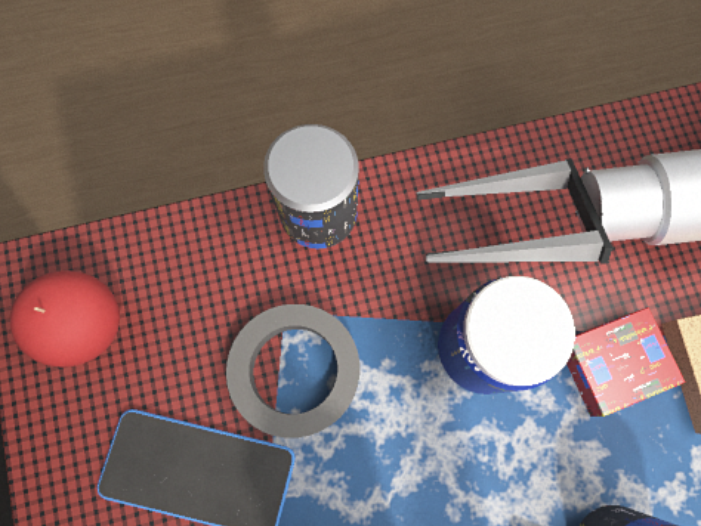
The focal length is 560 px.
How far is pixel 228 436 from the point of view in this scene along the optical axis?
0.486 meters

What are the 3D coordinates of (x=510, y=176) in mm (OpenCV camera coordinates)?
(130, -70, 452)

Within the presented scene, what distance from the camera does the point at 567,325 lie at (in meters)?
0.397

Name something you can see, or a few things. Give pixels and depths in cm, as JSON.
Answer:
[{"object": "can", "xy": [314, 183], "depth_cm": 43.7}, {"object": "box", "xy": [621, 364], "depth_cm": 48.0}]

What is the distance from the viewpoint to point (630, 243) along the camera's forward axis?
1.770 feet

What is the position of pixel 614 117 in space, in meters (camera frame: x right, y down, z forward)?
(0.274, -0.150, 0.574)

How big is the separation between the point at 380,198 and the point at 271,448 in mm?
252

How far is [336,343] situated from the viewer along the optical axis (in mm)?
490

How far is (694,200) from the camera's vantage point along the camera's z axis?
388 mm

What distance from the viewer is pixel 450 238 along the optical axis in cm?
54.1

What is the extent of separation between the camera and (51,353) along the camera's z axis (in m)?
0.452

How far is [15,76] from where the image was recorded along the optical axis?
1.469 m

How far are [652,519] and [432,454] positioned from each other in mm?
177

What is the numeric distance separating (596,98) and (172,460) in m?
1.397
